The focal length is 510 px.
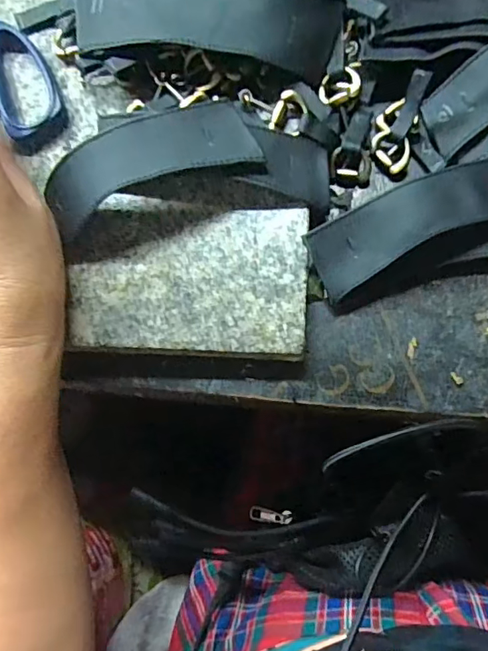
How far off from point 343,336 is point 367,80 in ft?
0.490

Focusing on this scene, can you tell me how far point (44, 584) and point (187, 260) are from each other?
18.8 cm

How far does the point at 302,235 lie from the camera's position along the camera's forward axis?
0.293m

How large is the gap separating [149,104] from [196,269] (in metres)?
0.095

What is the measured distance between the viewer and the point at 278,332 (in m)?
0.281

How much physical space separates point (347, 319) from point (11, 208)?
0.181 metres

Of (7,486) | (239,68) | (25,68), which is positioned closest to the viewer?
(7,486)

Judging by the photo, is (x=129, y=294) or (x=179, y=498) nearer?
(x=129, y=294)

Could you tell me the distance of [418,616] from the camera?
1.039 feet

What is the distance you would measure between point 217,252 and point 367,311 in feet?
0.302

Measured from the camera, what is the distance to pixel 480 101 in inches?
11.79

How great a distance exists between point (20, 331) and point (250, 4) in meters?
0.208

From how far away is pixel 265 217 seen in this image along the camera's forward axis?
0.980 feet

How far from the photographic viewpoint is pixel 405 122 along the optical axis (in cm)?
30.3

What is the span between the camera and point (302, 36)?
1.005 feet

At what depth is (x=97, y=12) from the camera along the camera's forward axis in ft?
1.019

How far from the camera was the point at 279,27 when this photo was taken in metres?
0.303

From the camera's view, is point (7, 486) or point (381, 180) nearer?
point (7, 486)

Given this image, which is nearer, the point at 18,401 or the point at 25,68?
the point at 18,401

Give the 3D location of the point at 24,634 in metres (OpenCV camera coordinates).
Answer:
(-0.107, 0.152, 0.240)

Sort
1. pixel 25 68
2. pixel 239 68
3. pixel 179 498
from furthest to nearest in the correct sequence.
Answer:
pixel 179 498
pixel 25 68
pixel 239 68

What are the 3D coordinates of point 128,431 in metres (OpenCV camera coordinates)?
(-0.211, 0.200, 0.948)

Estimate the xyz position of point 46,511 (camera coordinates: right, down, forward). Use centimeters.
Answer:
(-10.2, 9.8, 26.3)
